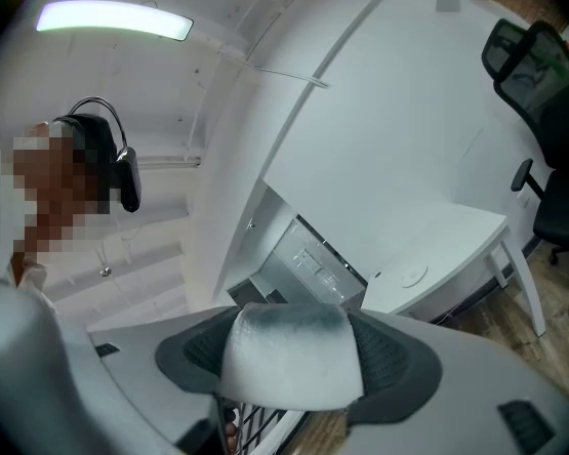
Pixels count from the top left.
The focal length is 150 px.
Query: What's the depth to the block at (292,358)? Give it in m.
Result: 0.061 metres
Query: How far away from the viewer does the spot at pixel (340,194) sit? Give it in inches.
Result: 47.6 inches
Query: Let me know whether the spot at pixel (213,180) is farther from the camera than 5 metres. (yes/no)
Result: no
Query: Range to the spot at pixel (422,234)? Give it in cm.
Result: 85.2 centimetres
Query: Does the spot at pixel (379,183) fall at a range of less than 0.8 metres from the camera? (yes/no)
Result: no
